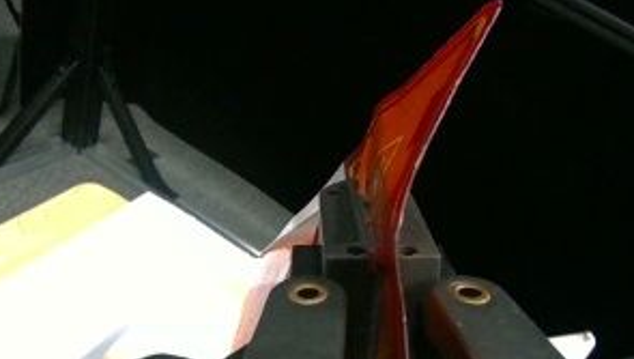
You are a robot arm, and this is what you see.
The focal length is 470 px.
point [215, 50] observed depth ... 1.442 m
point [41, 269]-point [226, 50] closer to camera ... Point [41, 269]
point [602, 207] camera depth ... 1.099 m
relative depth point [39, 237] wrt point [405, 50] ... -0.714 m
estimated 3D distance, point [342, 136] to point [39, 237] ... 0.971 m
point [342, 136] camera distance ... 1.355 m
